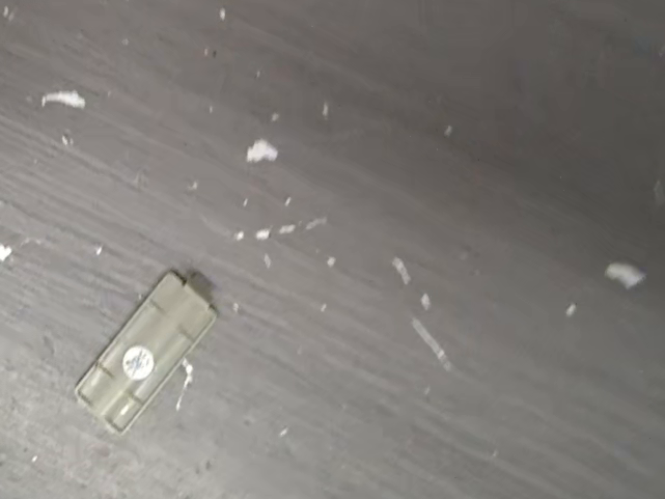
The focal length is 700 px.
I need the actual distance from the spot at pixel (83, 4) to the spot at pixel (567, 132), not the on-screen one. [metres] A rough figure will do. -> 0.18 metres
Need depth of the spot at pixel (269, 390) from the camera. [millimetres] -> 268 millimetres
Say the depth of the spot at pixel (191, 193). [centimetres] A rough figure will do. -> 25 centimetres
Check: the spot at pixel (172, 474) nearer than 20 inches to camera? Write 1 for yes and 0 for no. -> 1
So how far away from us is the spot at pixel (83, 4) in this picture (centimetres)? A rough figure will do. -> 24 centimetres
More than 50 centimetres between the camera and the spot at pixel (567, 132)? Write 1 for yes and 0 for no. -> 0
